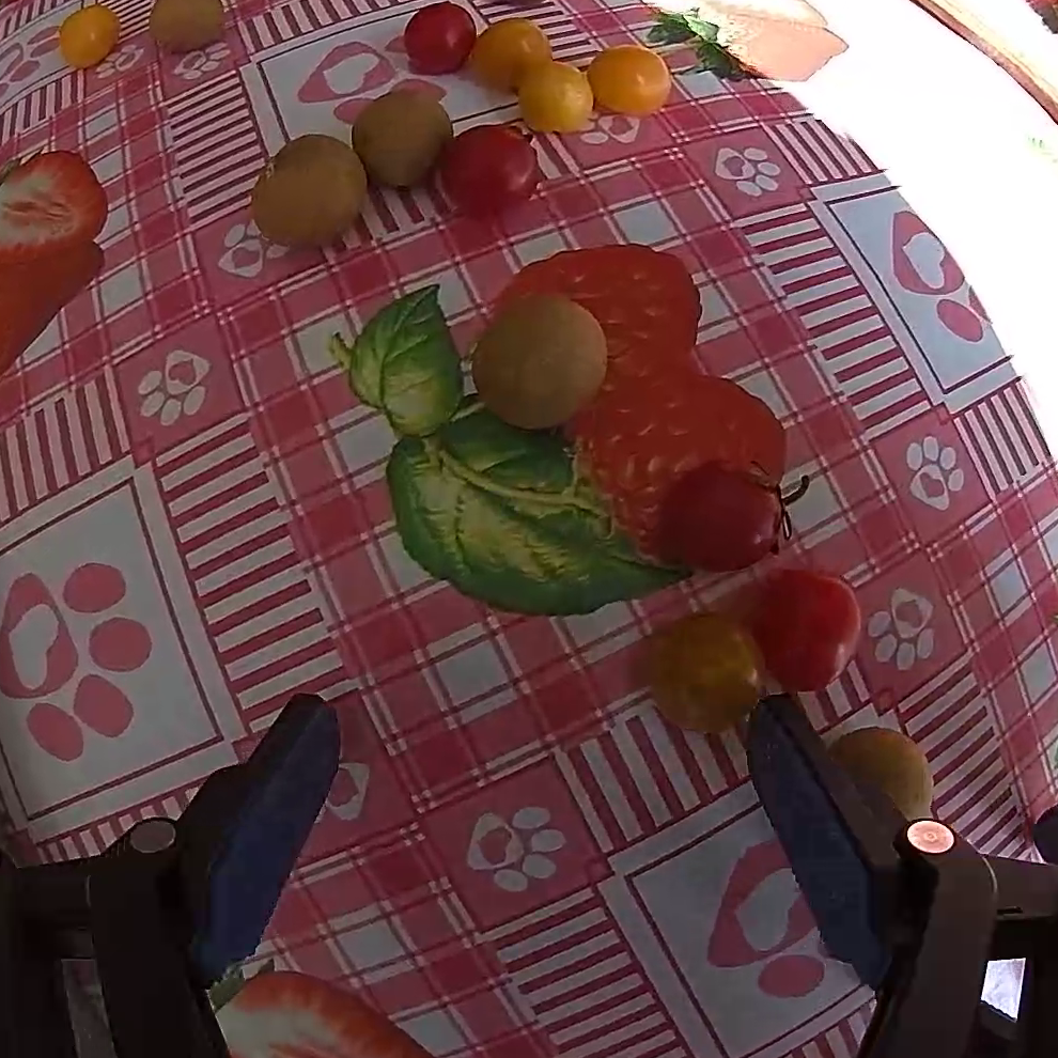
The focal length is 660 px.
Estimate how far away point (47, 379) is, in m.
0.129
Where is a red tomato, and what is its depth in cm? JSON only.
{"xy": [722, 517], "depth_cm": 11.9}
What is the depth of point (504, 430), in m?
0.135
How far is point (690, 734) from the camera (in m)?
0.126
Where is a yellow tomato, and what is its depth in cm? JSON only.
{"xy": [705, 670], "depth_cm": 11.4}
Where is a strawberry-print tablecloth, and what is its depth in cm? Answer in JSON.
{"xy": [107, 395], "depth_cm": 13.0}
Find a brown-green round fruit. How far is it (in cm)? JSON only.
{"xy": [538, 360], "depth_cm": 11.8}
